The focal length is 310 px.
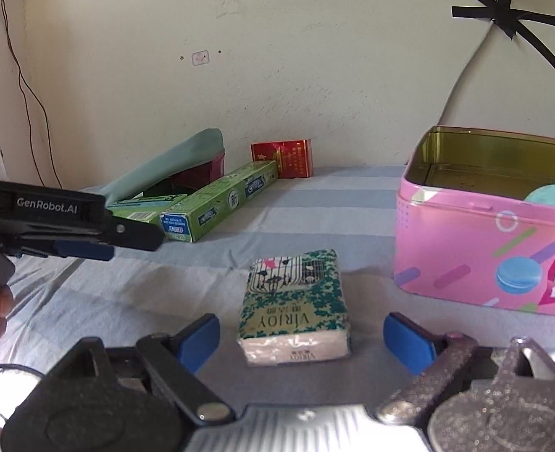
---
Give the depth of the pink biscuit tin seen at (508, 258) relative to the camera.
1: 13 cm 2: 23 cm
1
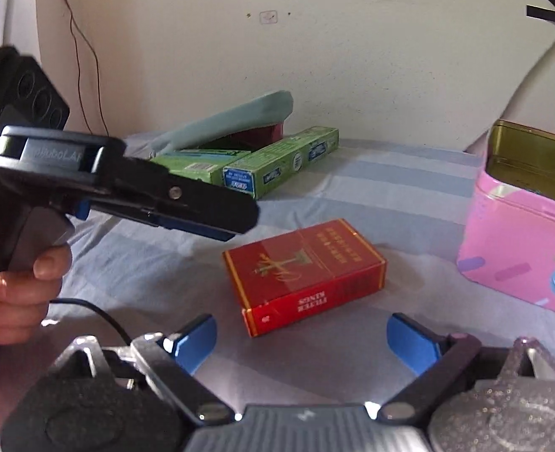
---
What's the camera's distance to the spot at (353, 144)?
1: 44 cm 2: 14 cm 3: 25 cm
1
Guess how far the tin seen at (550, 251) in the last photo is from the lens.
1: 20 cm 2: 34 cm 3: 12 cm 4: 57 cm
3
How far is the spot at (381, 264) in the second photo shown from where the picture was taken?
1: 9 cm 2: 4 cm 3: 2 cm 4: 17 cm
4
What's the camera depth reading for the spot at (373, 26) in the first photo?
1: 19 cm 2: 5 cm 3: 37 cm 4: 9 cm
3
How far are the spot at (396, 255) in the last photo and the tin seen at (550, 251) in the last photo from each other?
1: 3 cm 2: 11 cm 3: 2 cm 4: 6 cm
2
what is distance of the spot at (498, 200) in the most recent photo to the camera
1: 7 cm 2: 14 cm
2
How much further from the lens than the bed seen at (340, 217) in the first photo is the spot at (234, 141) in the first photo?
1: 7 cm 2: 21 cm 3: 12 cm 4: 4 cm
2
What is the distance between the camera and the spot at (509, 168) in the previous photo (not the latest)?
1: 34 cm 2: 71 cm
1
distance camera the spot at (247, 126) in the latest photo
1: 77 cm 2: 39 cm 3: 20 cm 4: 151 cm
2
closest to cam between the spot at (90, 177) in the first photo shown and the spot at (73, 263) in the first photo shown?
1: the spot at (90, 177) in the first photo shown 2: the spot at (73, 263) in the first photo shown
2
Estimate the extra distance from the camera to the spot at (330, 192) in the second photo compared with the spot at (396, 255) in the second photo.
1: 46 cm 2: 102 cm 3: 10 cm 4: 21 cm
3
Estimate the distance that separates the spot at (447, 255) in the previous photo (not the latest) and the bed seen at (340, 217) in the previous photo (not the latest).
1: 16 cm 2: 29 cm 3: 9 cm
1
